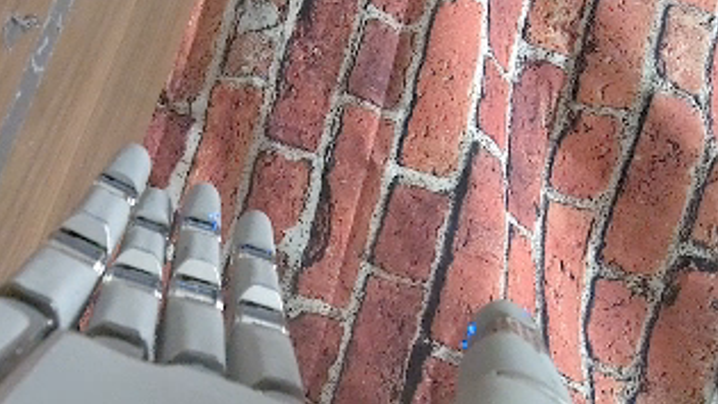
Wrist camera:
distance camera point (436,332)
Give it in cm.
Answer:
51.0 cm.
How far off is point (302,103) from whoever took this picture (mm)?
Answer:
535 mm.
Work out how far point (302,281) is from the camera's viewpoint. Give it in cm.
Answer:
50.1 cm.
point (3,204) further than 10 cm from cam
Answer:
Yes.
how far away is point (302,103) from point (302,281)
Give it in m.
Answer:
0.170 m.
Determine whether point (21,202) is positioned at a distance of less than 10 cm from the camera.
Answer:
No.
